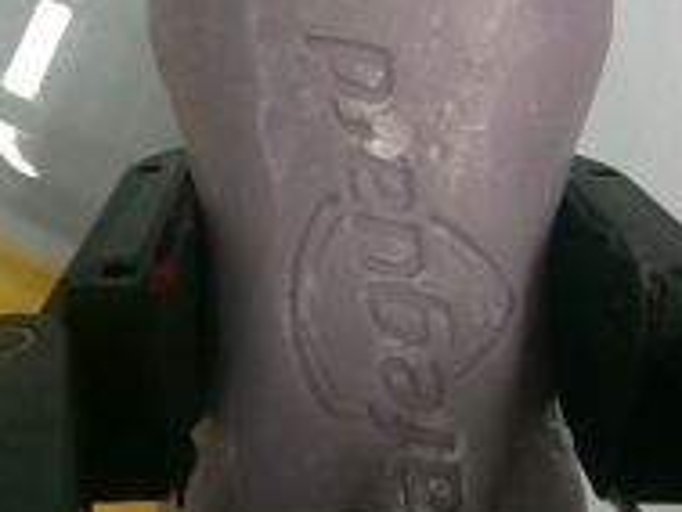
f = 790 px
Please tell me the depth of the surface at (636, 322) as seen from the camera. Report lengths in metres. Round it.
0.07
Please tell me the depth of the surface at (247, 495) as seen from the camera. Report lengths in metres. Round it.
0.08
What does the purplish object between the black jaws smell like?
I can't tell its smell from a photo.
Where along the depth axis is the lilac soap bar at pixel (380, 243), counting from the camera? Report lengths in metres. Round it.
0.07
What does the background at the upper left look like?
A shiny grey surface with bright reflections
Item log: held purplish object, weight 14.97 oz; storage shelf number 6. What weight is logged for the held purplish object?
Its logged weight is 14.97 oz.
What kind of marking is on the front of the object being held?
Lettering and a shield-like outline
